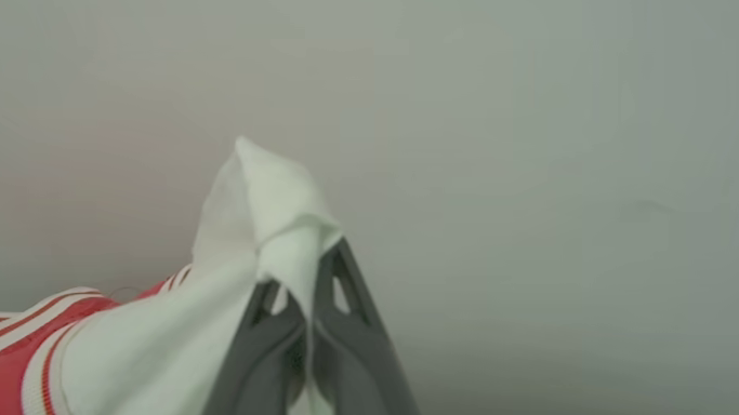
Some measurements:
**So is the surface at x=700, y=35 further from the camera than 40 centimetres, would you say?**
no

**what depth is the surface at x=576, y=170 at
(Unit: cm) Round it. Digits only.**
36

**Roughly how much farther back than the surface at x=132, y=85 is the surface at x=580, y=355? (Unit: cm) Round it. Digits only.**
14

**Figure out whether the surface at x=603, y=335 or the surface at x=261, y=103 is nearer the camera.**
surface at x=261, y=103

